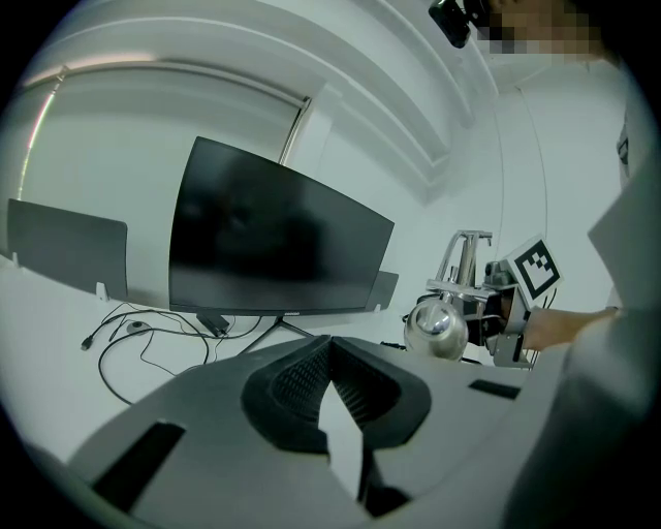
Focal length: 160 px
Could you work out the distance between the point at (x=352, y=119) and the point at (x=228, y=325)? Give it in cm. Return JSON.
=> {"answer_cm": 96.1}
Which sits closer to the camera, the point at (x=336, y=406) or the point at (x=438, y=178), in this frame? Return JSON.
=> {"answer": "point at (x=336, y=406)"}
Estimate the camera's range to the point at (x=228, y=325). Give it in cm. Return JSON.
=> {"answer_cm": 38.8}
